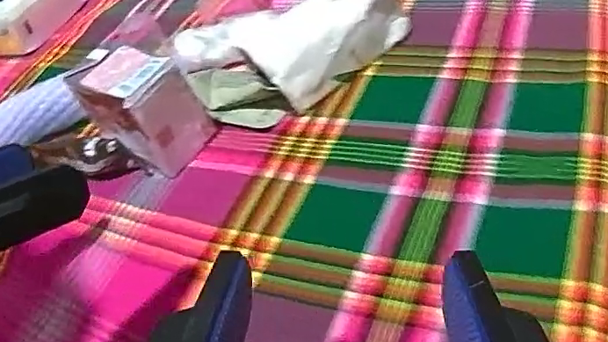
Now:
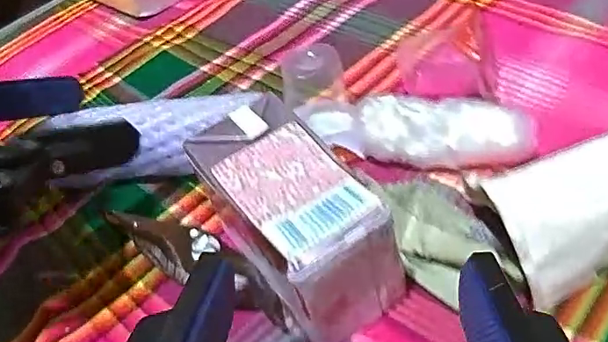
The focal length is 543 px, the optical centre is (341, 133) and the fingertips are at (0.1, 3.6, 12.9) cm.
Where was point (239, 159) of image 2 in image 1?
[95, 72]
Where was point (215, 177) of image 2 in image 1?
[83, 84]
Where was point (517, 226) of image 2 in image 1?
[262, 60]
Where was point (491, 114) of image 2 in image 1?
[254, 17]
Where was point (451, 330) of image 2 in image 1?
[249, 139]
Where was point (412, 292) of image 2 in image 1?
[222, 129]
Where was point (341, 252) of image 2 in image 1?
[151, 87]
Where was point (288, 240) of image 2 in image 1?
[122, 91]
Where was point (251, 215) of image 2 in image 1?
[103, 89]
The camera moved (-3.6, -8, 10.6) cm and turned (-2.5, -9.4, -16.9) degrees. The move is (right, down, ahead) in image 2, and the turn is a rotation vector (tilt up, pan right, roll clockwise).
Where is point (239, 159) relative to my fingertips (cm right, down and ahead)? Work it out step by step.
Match in image 1: (95, 72)
Lens distortion: too large to triangulate
Depth by eye ≈ 16.6 cm
Right of the camera = (x − centre x) × depth / focal length = (239 − 341) × 16.6 / 543 = -3.1 cm
Down from the camera = (y − centre y) × depth / focal length = (159 − 133) × 16.6 / 543 = 0.8 cm
From the fingertips = (right, down, depth) − fingertips = (-3.1, 0.8, 16.6) − (0.1, 3.6, 12.9) = (-3.2, -2.8, 3.7) cm
Would closing now pinch that exact spot? no
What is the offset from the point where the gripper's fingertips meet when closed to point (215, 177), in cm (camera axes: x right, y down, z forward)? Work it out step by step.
Match in image 1: (83, 84)
Lens distortion: too large to triangulate
Depth by eye ≈ 16.2 cm
Right of the camera = (x − centre x) × depth / focal length = (215 − 341) × 16.2 / 543 = -3.8 cm
Down from the camera = (y − centre y) × depth / focal length = (177 − 133) × 16.2 / 543 = 1.3 cm
From the fingertips = (right, down, depth) − fingertips = (-3.8, 1.3, 16.2) − (0.1, 3.6, 12.9) = (-3.9, -2.3, 3.3) cm
Would closing now pinch that exact spot? no
